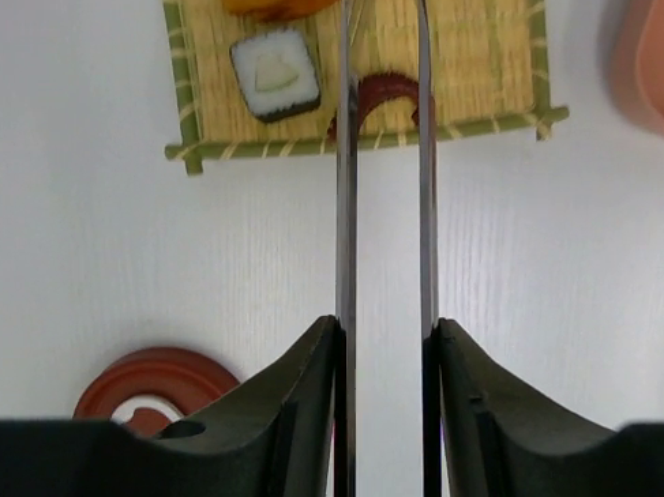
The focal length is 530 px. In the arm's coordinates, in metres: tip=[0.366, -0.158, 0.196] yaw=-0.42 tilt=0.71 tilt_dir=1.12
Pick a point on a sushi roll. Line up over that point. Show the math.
Sushi roll: at (273, 63)
Going straight down, the gripper lands at: (384, 249)
Error right in the picture: about -0.060 m
Error up in the picture: about 0.103 m
Picture right, in the arm's axes = (cos(yaw), sin(yaw)) = (cos(-0.42), sin(-0.42)) = (0.913, -0.408)
Picture up, in the arm's axes = (-sin(yaw), cos(yaw)) = (0.408, 0.913)
Move = error right * picture right + error up * picture up = -0.060 * (0.913, -0.408) + 0.103 * (0.408, 0.913) = (-0.013, 0.119) m
New position = tip + move = (0.366, -0.158) + (-0.013, 0.119) = (0.353, -0.039) m
Length of the move = sqrt((-0.013)^2 + 0.119^2) = 0.120 m
Lined up before the move (within 0.02 m)? 0.120 >= 0.02, so no
